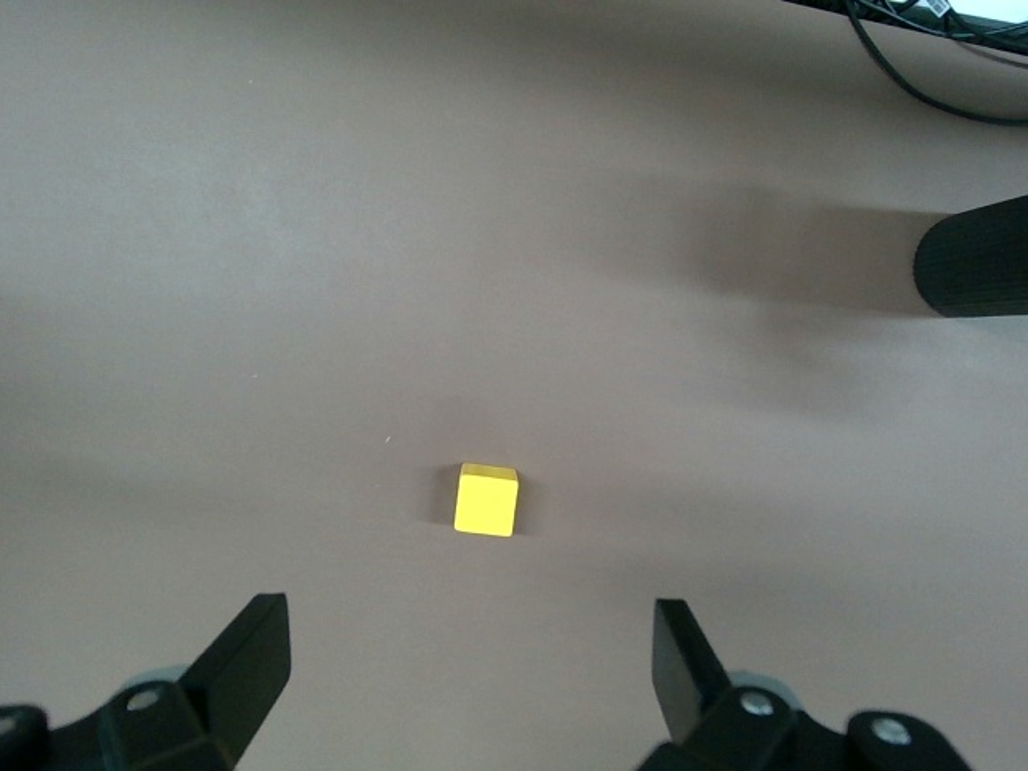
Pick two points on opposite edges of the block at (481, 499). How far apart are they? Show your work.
Real size ≈ 5.2 cm
Opposite edges: (457, 497), (518, 503)
Size in pixels = √((518 - 457)² + (503 - 497)²) = 61 px
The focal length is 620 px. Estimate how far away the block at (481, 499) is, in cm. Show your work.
Distance = focal length · real size / size in pixels = 620 · 5.2 / 61 = 52.9 cm
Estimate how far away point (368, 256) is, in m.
0.55
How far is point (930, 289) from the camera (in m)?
0.56
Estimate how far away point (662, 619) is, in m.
0.14
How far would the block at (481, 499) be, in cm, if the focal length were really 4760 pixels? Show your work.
Distance = focal length · real size / size in pixels = 4760 · 5.2 / 61 = 405.8 cm
